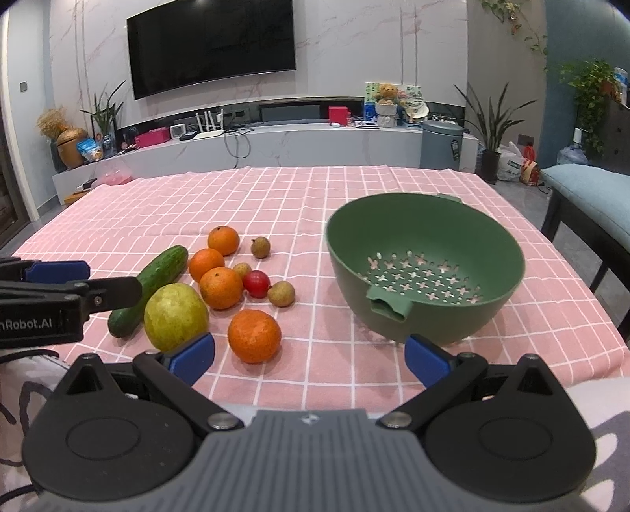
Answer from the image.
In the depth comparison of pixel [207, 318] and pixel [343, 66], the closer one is pixel [207, 318].
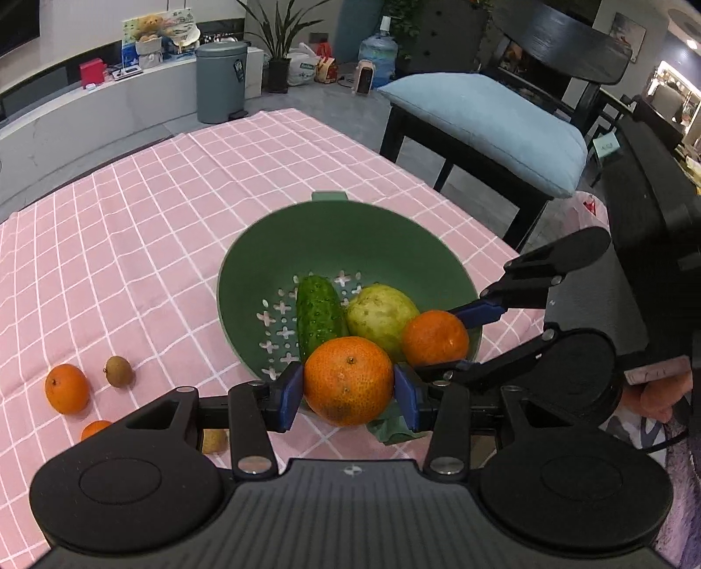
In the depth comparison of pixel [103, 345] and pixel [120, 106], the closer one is pixel [103, 345].
